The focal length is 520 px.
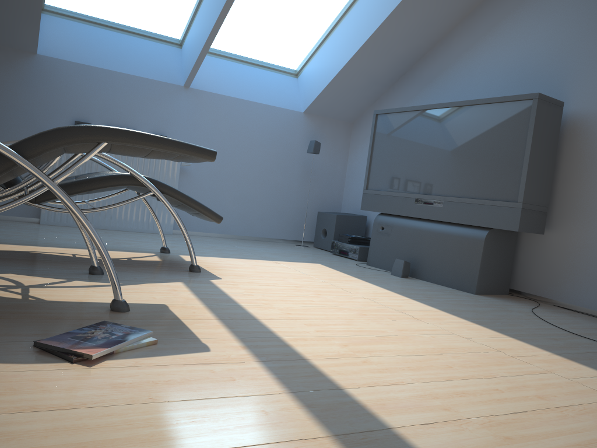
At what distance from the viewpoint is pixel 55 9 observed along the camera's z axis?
4.86 m

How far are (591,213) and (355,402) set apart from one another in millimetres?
2863

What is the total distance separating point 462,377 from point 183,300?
1249 mm

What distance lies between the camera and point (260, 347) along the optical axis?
5.86 feet

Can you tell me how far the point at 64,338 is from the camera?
60.6 inches

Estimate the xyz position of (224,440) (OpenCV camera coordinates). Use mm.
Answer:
(-157, 459, 1099)

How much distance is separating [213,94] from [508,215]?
3.21 m

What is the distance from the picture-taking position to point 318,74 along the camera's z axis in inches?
222

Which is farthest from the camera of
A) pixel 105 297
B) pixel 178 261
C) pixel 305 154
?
pixel 305 154

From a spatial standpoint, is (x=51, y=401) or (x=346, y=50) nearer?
(x=51, y=401)

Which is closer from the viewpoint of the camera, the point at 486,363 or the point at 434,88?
the point at 486,363

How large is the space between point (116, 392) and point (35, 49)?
4.24 metres

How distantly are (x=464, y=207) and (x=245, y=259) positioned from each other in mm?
1730

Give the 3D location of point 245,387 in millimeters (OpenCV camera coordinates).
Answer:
(-144, 445, 1412)

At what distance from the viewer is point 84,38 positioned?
490cm

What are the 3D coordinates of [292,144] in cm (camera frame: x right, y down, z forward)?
(-7, -90, 586)

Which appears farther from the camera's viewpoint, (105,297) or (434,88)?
(434,88)

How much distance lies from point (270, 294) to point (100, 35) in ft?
11.9

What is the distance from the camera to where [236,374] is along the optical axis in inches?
58.9

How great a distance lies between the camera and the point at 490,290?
3.83 metres

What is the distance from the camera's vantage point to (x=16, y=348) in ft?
4.86

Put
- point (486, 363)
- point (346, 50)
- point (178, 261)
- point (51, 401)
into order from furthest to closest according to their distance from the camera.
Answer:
point (346, 50), point (178, 261), point (486, 363), point (51, 401)

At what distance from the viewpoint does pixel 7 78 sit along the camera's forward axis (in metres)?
4.51
